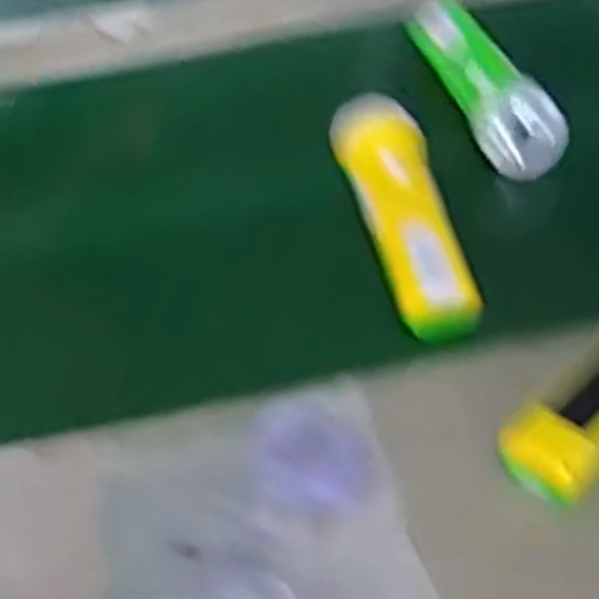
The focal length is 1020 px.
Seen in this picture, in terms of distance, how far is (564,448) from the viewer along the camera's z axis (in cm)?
47.9

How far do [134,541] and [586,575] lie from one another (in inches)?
8.52

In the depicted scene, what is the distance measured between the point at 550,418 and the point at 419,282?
136 millimetres

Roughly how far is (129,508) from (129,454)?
0.140 feet

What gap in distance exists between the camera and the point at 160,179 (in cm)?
78.1

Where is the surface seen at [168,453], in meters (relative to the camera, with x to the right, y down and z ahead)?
(-0.071, 0.083, 0.549)

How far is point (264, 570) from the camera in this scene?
473 millimetres

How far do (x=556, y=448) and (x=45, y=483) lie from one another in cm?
26.2

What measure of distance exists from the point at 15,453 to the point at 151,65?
1.312ft

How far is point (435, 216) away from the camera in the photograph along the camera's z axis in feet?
1.996

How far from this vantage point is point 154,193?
77.7cm

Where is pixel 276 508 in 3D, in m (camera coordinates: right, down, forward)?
(-0.011, 0.102, 0.491)

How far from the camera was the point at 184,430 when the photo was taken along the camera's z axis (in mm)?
571

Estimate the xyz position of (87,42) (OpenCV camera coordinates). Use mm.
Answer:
(-172, -206, 873)

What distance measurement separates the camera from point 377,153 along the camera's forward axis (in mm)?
657

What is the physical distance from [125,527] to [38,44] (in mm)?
508

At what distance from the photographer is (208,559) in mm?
481

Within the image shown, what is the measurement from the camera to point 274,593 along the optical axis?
0.463 meters
